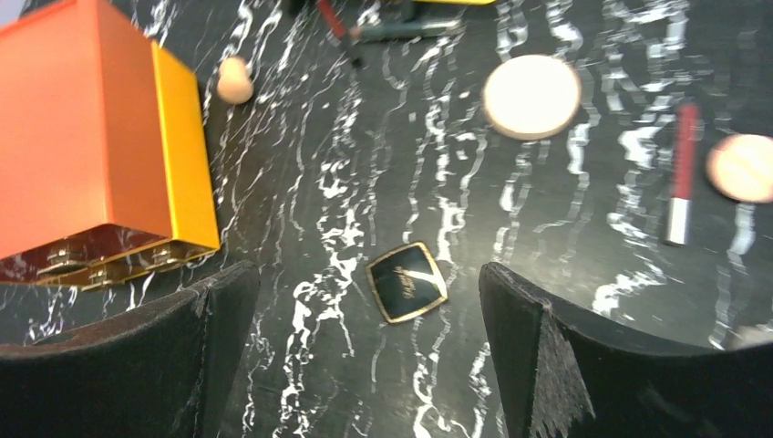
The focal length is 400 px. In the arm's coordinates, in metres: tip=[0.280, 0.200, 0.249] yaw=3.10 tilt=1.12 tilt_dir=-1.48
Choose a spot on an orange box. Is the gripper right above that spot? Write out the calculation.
Orange box: at (89, 177)
Spot straight below the gripper: (437, 296)
Error right in the image ≈ -0.258 m
Error up in the image ≈ 0.090 m
Image right, in the arm's axes = (cos(yaw), sin(yaw)) = (cos(3.10), sin(3.10)) = (-0.999, 0.042)
Image up, in the arm's axes = (-sin(yaw), cos(yaw)) = (-0.042, -0.999)
Move = error right · image right + error up · image up = -0.258 · (-0.999, 0.042) + 0.090 · (-0.042, -0.999) = (0.254, -0.101) m
Goal = tip + move = (0.280, 0.200) + (0.254, -0.101) = (0.534, 0.099) m
Length of the move = √(0.254² + (-0.101)²) = 0.273 m
Lined up (within 0.02 m)? 0.273 ≥ 0.02, so no
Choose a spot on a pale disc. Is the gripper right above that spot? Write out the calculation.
Pale disc: at (532, 88)
Spot straight below the gripper: (437, 296)
Error right in the image ≈ 0.102 m
Error up in the image ≈ 0.200 m
Image right, in the arm's axes = (cos(yaw), sin(yaw)) = (cos(3.10), sin(3.10)) = (-0.999, 0.042)
Image up, in the arm's axes = (-sin(yaw), cos(yaw)) = (-0.042, -0.999)
Move = error right · image right + error up · image up = 0.102 · (-0.999, 0.042) + 0.200 · (-0.042, -0.999) = (-0.110, -0.196) m
Goal = tip + move = (0.280, 0.200) + (-0.110, -0.196) = (0.170, 0.004) m
Length of the move = √((-0.110)² + (-0.196)²) = 0.225 m
Lined up (within 0.02 m)? 0.225 ≥ 0.02, so no
